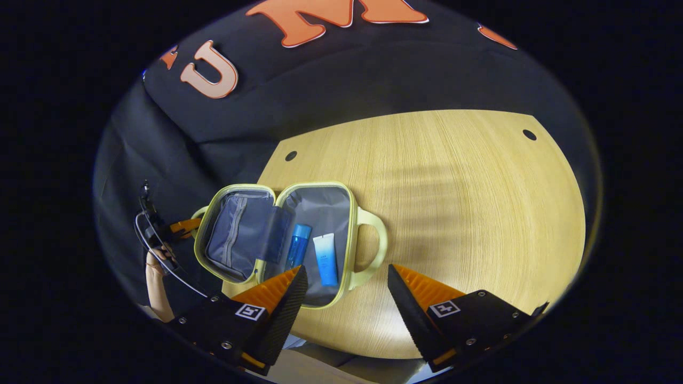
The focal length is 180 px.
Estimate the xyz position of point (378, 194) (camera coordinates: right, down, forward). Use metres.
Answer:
(0.090, -0.007, 0.421)

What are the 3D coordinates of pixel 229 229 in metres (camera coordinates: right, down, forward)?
(-0.352, 0.115, 0.443)

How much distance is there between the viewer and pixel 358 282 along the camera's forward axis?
0.28 m

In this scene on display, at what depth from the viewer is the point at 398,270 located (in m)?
0.13

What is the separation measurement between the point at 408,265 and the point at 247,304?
30.9 cm

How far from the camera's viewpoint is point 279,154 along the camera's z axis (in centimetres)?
72.0

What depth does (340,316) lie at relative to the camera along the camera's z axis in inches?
11.03

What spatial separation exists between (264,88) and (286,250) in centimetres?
58.5

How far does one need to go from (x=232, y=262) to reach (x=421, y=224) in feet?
1.67

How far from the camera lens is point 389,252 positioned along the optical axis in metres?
0.33

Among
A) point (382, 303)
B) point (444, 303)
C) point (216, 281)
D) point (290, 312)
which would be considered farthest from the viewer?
point (216, 281)

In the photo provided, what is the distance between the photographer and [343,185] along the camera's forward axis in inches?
13.65

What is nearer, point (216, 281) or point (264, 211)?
point (264, 211)

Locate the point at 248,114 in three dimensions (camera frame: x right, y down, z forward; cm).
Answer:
(-38.6, -38.3, 55.0)

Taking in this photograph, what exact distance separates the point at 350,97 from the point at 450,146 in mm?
350

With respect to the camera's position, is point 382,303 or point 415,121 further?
point 415,121

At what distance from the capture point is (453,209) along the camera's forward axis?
317mm

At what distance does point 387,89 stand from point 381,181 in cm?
31.8

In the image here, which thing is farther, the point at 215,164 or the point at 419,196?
the point at 215,164

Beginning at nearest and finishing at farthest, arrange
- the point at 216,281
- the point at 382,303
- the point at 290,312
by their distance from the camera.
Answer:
the point at 290,312, the point at 382,303, the point at 216,281

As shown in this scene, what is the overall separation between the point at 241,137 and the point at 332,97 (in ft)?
1.70

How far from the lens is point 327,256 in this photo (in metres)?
0.32

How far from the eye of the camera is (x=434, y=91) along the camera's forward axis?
35.1cm
